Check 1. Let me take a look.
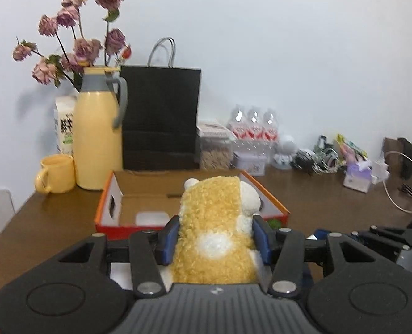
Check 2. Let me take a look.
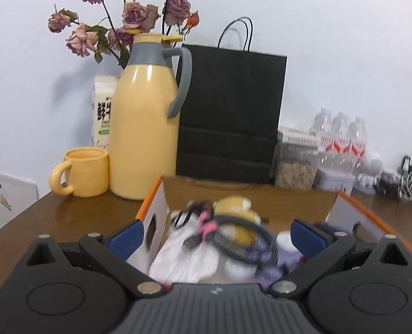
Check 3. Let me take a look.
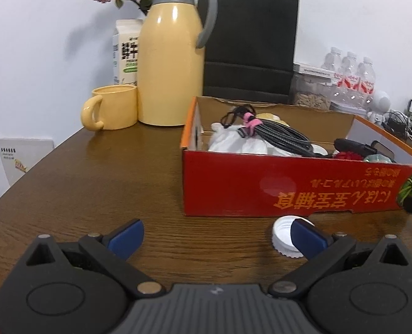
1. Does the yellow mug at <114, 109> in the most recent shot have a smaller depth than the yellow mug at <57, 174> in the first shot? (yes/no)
yes
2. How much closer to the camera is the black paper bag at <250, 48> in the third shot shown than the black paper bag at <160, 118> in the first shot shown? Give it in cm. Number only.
17.5
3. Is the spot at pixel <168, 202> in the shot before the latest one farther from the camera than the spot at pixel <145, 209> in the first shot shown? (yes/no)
no
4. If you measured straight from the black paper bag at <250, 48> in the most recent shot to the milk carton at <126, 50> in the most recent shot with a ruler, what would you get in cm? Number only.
29.3
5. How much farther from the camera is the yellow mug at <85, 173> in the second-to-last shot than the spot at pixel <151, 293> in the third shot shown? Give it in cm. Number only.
32.9
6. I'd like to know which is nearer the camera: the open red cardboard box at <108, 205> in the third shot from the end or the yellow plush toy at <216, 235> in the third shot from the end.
yellow plush toy
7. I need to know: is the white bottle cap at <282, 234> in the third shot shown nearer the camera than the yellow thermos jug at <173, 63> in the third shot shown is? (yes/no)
yes
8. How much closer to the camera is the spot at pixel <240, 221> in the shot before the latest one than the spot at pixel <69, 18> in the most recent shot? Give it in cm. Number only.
28.0
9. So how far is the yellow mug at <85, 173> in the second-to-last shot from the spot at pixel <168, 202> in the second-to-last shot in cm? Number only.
16.8
